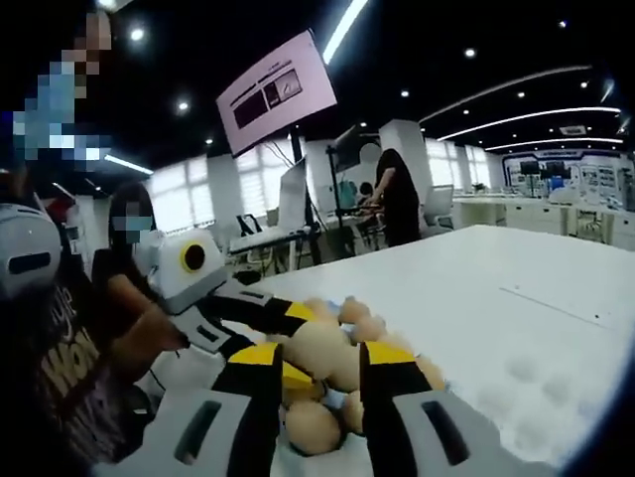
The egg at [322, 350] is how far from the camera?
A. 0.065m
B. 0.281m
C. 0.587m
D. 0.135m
D.
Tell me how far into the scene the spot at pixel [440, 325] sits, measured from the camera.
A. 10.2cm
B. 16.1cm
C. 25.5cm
C.
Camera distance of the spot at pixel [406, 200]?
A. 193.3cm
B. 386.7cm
A.
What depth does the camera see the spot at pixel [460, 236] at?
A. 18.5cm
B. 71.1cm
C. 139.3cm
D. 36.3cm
B.
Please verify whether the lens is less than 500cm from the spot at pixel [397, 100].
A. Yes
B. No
A.
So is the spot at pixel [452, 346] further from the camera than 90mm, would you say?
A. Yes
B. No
A.
